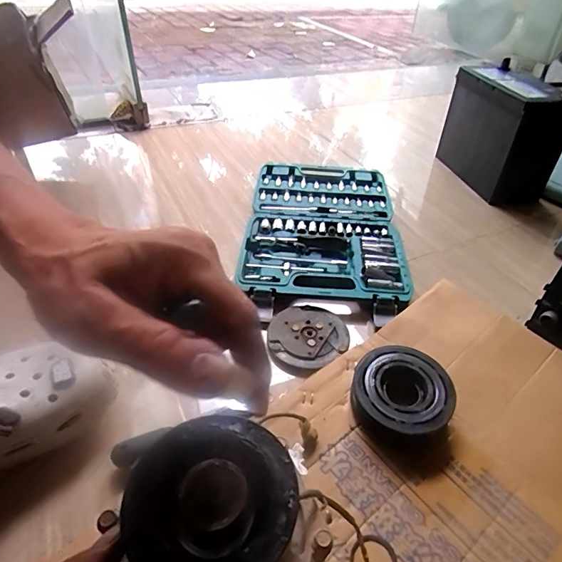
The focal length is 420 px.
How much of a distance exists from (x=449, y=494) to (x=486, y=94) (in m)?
0.690

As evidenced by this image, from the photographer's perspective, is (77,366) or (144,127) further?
(144,127)

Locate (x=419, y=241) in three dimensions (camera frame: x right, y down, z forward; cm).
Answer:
(24.6, -7.1, 72.5)

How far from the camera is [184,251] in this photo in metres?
0.182

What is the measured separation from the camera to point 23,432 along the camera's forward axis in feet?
1.230

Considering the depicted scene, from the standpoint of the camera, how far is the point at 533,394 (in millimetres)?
440

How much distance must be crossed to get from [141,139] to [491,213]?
0.775 m

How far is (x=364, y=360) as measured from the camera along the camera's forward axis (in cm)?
45.0

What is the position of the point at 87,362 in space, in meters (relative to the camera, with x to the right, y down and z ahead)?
(-0.184, 0.077, 0.414)

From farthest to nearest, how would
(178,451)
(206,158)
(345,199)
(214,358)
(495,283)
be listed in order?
(206,158) > (345,199) > (495,283) > (178,451) > (214,358)

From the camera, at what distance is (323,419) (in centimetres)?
43.7

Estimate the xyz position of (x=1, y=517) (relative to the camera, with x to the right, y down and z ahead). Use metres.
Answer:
(-0.240, 0.204, 0.382)

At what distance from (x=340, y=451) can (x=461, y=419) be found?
135 mm

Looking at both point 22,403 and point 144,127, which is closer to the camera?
point 22,403

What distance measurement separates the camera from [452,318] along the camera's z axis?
0.517 m

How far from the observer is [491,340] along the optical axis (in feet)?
1.596

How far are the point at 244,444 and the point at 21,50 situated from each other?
0.744 m

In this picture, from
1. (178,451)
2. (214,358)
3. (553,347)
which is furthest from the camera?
(553,347)

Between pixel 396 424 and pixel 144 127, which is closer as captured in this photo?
pixel 396 424

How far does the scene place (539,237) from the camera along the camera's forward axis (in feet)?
2.374

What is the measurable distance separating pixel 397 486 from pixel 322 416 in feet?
0.316

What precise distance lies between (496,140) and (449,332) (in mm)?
520

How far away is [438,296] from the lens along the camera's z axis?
0.554m
